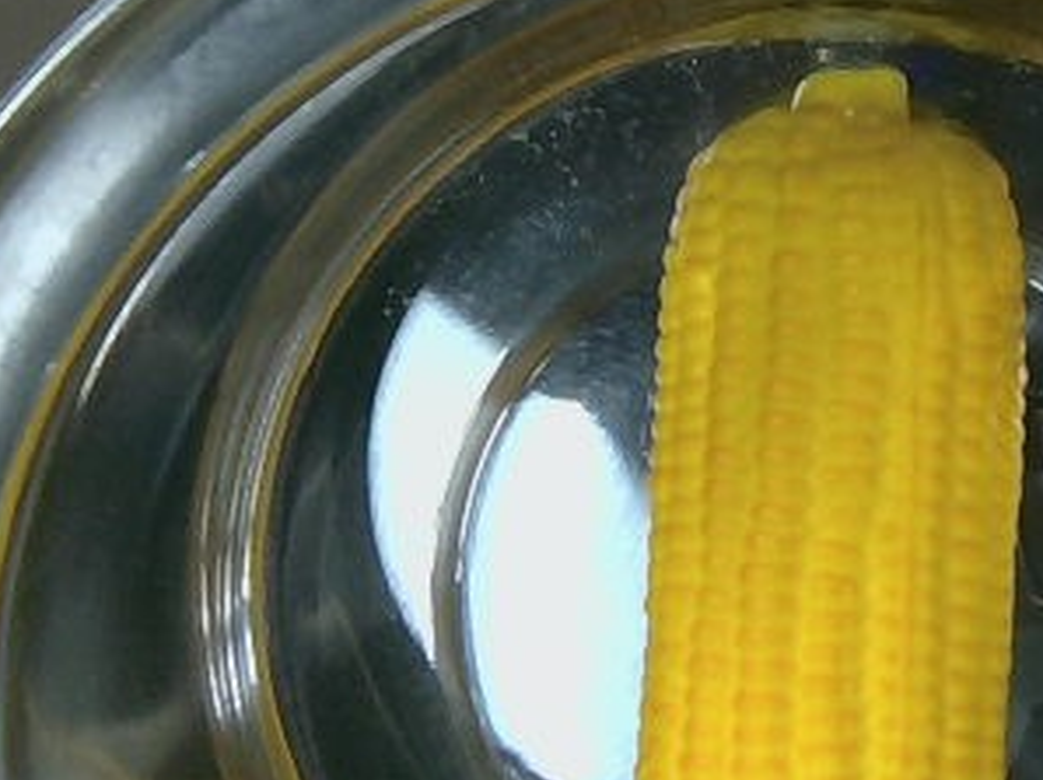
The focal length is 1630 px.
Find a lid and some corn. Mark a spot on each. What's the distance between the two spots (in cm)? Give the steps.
Lid: pixel (222, 519), depth ≈ 24.0 cm
Corn: pixel (841, 292), depth ≈ 20.8 cm
Gap in the image plane ≈ 9.6 cm
Depth gap = 24.0 − 20.8 = 3.2 cm
Distance = √(gap in the image plane² + depth gap²) = √(9.6² + 3.2²) = 10.1 cm
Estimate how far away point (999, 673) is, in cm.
21.2
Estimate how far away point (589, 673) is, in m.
0.277
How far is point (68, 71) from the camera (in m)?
0.171
